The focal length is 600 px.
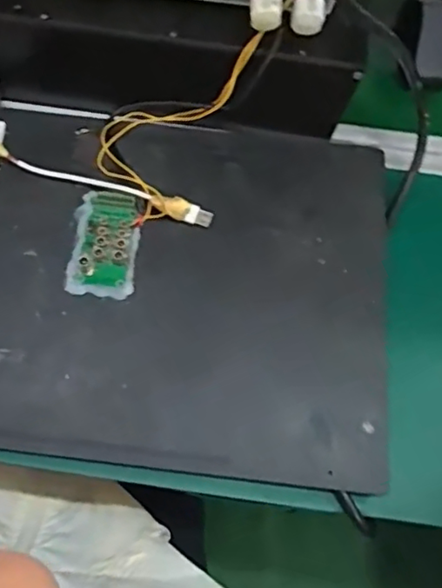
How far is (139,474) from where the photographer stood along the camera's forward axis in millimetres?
436

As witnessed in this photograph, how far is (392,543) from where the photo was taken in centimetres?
102.8

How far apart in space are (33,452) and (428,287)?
36.9 centimetres

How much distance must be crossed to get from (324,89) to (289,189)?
0.276 feet

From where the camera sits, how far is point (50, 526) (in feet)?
1.750

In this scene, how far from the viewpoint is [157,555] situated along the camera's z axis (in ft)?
1.615

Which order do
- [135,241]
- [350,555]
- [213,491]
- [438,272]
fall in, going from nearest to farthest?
1. [213,491]
2. [135,241]
3. [438,272]
4. [350,555]

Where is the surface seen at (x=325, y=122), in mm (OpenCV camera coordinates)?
(90, -151, 548)

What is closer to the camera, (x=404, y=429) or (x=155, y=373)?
(x=155, y=373)

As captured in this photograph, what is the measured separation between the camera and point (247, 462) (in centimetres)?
45.0

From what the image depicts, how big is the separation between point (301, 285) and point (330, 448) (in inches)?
5.16

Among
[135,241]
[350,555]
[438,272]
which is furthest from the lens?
[350,555]

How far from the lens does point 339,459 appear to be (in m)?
0.457

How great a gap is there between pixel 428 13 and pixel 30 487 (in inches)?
23.09

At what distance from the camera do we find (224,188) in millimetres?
515

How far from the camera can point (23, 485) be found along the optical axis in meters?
0.556

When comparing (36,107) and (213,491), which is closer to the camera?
(213,491)

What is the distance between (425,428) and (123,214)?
31.0 centimetres

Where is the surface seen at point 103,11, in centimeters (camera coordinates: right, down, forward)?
(-9.1, -21.6, 45.4)

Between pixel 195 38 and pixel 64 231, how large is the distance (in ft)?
0.596

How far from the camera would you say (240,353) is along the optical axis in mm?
477

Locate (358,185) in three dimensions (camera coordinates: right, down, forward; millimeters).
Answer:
(114, -92, 530)
